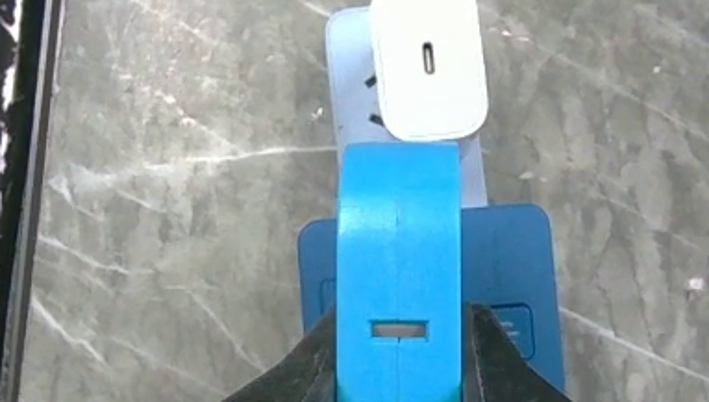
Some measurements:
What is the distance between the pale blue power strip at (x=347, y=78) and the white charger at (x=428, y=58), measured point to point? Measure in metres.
roughly 0.049 m

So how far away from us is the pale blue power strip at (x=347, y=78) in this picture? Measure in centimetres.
25.0 cm or so.

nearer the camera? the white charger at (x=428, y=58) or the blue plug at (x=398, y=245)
Pretty sure it's the blue plug.

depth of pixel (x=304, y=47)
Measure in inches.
It's about 11.0 in away.

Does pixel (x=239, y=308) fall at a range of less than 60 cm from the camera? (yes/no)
Yes.

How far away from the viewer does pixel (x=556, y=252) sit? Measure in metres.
About 0.267 m from the camera.

